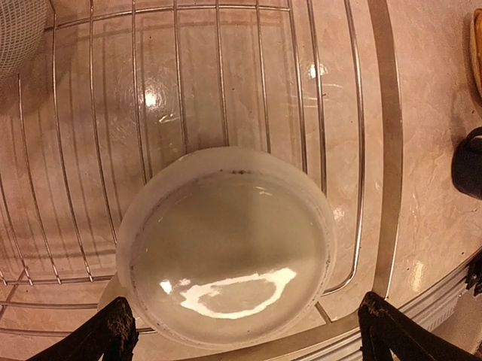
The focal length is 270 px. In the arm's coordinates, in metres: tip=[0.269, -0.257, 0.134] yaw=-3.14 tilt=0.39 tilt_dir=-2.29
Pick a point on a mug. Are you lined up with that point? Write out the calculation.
Mug: at (470, 170)
Spot straight below the gripper: (235, 293)
Offset right in the image ~ 0.334 m
Offset up in the image ~ 0.030 m
Image right, in the arm's axes = (cos(yaw), sin(yaw)) = (cos(-3.14), sin(-3.14)) = (-1.000, -0.002)
Image up, in the arm's axes = (-sin(yaw), cos(yaw)) = (0.002, -1.000)
Move = offset right * image right + offset up * image up = 0.334 * (-1.000, -0.002) + 0.030 * (0.002, -1.000) = (-0.334, -0.031) m
Goal = tip + move = (0.269, -0.257) + (-0.334, -0.031) = (-0.065, -0.288) m
Distance to move = sqrt((-0.334)**2 + (-0.031)**2) = 0.335 m
Lined up (within 0.02 m)? 0.335 >= 0.02, so no
